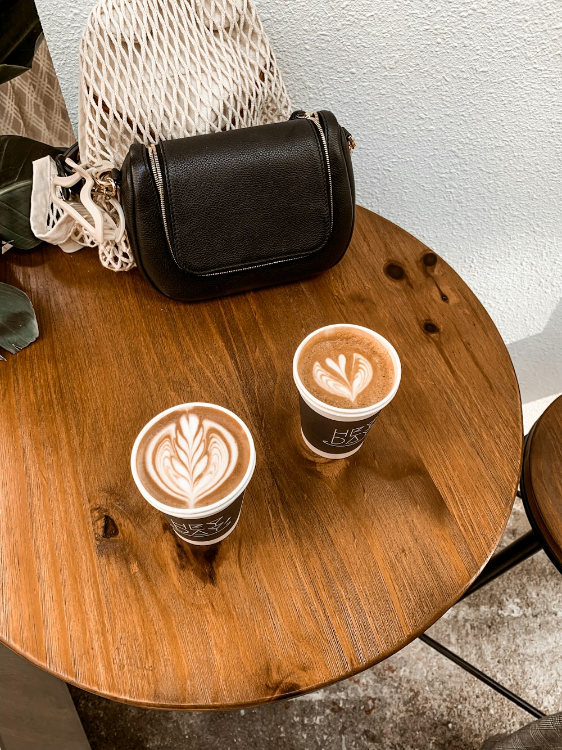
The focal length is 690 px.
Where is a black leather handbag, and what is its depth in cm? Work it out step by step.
Position in the image: (240, 205)
Opposite edges: (128, 234), (353, 180)
Size in pixels = √((353 - 128)² + (234 - 180)²) = 231 px
Actual size ≈ 21.6 cm
Depth = focal length × actual size / size in pixels = 690 × 21.6 / 231 = 64.5 cm
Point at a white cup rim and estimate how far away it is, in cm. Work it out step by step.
Position in the image: (204, 508)
Opposite edges: (135, 482), (255, 452)
Size in pixels = √((255 - 135)² + (482 - 452)²) = 124 px
Actual size ≈ 8.7 cm
Depth = focal length × actual size / size in pixels = 690 × 8.7 / 124 = 48.4 cm
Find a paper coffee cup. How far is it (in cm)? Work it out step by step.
Position in the image: (201, 516)
Opposite edges: (177, 407), (213, 543)
Size in pixels = √((213 - 177)² + (543 - 407)²) = 141 px
Actual size ≈ 10.3 cm
Depth = focal length × actual size / size in pixels = 690 × 10.3 / 141 = 50.4 cm
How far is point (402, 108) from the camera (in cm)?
83.7
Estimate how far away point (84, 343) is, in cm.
67.3
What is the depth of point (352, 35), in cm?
77.1
